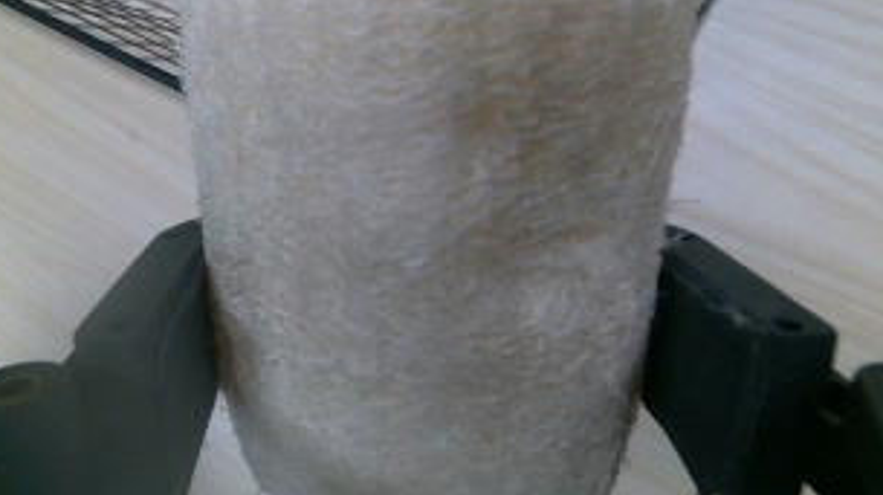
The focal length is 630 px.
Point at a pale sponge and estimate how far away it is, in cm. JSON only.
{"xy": [438, 18], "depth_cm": 5.5}
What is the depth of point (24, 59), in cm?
29.8
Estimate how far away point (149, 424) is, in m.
0.07
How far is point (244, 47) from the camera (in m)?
0.06
